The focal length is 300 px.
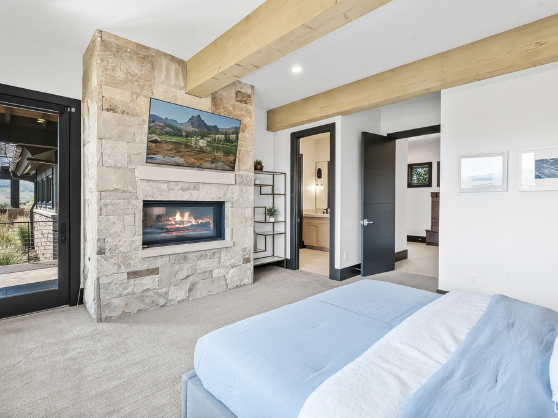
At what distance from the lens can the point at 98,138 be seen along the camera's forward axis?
2802mm

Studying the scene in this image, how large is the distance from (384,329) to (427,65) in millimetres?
3135

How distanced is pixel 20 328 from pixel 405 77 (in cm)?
479

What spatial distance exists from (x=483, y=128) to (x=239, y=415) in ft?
11.9

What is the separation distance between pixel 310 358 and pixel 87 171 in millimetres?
3065

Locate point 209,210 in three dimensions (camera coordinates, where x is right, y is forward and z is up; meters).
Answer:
(-0.93, 3.93, -0.02)

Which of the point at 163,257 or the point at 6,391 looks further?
the point at 163,257

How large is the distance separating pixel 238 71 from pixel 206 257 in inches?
84.9

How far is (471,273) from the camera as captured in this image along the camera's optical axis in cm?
344

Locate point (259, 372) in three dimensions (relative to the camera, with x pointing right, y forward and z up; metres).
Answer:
(-0.08, 1.14, -0.63)

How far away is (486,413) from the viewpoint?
91 cm

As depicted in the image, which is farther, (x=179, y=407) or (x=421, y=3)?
(x=421, y=3)

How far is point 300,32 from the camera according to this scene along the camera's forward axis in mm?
2235

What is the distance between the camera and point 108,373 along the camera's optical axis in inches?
79.7

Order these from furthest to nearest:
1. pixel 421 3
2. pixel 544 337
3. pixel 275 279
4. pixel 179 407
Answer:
pixel 275 279 > pixel 421 3 > pixel 179 407 > pixel 544 337

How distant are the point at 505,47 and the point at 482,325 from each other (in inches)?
109

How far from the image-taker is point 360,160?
496 cm

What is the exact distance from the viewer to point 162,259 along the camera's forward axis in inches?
129

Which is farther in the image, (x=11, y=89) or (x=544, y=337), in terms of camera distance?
(x=11, y=89)

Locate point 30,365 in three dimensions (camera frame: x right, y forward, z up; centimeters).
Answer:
(-179, 207, -113)

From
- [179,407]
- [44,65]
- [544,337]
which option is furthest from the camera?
[44,65]

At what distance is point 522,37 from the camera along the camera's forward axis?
283 centimetres

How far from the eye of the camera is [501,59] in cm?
293
